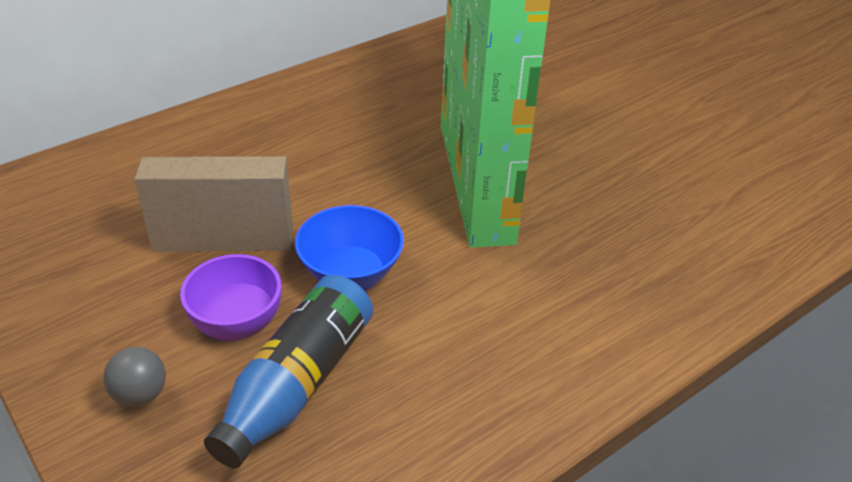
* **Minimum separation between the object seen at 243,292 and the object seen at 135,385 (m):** 0.041 meters
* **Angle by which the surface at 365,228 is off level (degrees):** 63 degrees
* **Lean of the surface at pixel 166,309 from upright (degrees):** 90 degrees
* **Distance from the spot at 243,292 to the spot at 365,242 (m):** 0.114 meters
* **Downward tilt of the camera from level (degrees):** 42 degrees
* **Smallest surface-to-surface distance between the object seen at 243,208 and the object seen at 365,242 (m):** 0.014 meters
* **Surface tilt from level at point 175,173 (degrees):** 1 degree
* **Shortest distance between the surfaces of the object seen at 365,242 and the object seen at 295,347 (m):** 0.007 meters
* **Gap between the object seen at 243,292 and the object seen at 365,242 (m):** 0.021 meters
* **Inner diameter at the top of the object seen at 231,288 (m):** 0.072 meters
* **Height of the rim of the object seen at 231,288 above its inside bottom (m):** 0.024 meters
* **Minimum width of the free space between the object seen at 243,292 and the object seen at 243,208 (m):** 0.034 meters
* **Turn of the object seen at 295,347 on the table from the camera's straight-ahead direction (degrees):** 25 degrees
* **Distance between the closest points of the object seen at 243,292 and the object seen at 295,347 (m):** 0.020 meters
